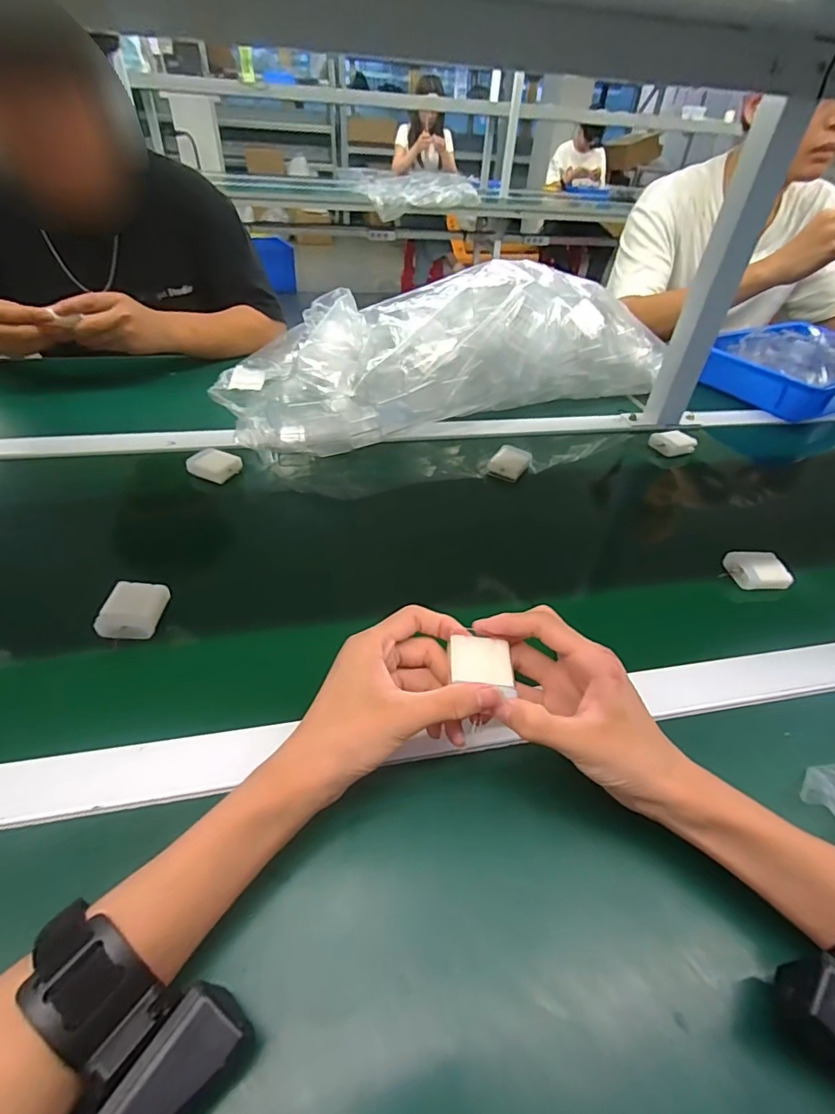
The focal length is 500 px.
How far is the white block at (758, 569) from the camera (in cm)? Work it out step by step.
Edge pixels: (725, 572), (790, 572)
Actual size ≈ 6.6 cm
Apparent size = 790 - 725 = 65 px
Depth = focal length × actual size / apparent size = 500 × 6.6 / 65 = 50.8 cm
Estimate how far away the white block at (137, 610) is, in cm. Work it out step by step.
Edge pixels: (95, 633), (168, 588)
Actual size ≈ 7.1 cm
Apparent size = √((168 - 95)² + (633 - 588)²) = 86 px
Depth = focal length × actual size / apparent size = 500 × 7.1 / 86 = 41.3 cm
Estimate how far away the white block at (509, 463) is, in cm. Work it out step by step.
Edge pixels: (491, 458), (528, 471)
Actual size ≈ 5.0 cm
Apparent size = √((528 - 491)² + (471 - 458)²) = 39 px
Depth = focal length × actual size / apparent size = 500 × 5.0 / 39 = 64.1 cm
